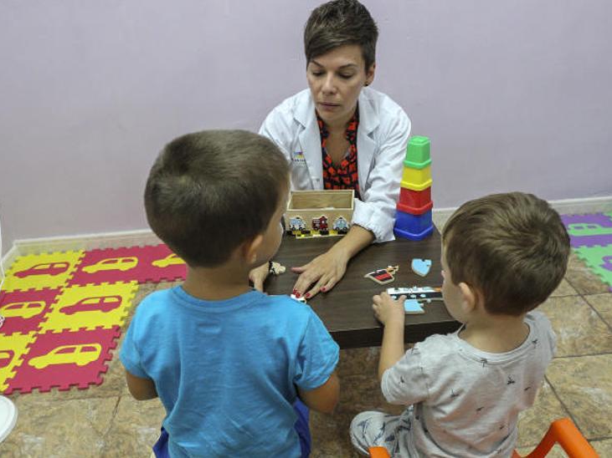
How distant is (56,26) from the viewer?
2.17 meters

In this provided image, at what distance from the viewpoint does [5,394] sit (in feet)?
6.05

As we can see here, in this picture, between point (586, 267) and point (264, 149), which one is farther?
point (586, 267)

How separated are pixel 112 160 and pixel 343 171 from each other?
54.0 inches

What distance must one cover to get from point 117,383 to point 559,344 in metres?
1.76

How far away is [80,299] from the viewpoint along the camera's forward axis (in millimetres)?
2337

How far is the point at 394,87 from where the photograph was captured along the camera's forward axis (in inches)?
93.6

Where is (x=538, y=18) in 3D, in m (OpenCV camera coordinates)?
(1.09, -0.99, 2.28)

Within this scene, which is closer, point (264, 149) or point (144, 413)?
point (264, 149)

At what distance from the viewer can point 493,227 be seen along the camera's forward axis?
2.71 ft

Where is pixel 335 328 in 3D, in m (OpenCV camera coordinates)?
(0.07, 0.22, 1.10)

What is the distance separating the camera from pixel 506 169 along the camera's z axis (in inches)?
106

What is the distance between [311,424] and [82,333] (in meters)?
1.13

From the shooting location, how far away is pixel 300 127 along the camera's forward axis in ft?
5.59

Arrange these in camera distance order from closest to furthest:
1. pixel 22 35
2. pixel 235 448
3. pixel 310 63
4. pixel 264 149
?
pixel 264 149 < pixel 235 448 < pixel 310 63 < pixel 22 35

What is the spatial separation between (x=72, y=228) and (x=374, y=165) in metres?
1.84

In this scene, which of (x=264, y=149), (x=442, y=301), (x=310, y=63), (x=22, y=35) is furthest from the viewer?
(x=22, y=35)

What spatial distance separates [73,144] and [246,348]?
2065 millimetres

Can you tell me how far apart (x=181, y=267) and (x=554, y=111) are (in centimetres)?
212

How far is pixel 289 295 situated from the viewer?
3.96 feet

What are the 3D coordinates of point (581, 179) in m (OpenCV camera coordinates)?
(1.57, -0.28, 2.76)

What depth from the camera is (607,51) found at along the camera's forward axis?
2.39 m

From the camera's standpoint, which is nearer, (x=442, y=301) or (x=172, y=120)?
(x=442, y=301)
